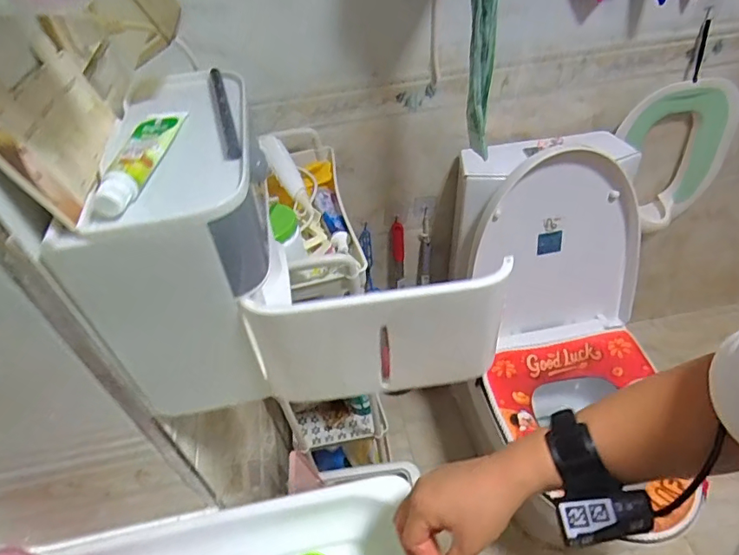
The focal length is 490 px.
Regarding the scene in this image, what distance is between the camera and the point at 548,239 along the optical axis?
101.6 cm

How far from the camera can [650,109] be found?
3.368 feet

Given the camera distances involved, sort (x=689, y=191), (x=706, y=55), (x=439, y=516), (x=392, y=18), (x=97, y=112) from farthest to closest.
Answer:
(x=689, y=191), (x=706, y=55), (x=392, y=18), (x=439, y=516), (x=97, y=112)

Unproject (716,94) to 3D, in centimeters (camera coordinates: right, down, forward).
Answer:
(71.9, -38.1, 101.9)

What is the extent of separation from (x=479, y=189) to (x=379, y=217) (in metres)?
0.251

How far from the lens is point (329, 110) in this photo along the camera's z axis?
36.27 inches

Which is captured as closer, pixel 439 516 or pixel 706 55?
pixel 439 516

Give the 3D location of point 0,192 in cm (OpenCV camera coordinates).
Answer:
(-20.3, -4.7, 27.1)

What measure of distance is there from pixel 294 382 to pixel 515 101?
31.78 inches

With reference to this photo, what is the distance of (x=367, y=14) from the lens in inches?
35.35

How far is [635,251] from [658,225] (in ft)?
0.638

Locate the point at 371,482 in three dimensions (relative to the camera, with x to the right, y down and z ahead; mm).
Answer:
(2, 230, 551)

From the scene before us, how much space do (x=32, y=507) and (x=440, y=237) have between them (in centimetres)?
94.8

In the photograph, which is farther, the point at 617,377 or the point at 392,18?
the point at 617,377

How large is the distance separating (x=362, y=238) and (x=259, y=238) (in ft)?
2.688

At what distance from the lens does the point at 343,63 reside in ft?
2.913

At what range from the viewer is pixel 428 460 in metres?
1.394

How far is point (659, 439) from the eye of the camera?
1.311 feet

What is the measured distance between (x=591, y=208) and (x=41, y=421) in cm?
96.0

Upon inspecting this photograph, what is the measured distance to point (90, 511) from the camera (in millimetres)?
498

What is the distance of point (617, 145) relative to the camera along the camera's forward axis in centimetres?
103.0

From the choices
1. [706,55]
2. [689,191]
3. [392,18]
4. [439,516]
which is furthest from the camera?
[689,191]

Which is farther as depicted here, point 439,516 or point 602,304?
point 602,304
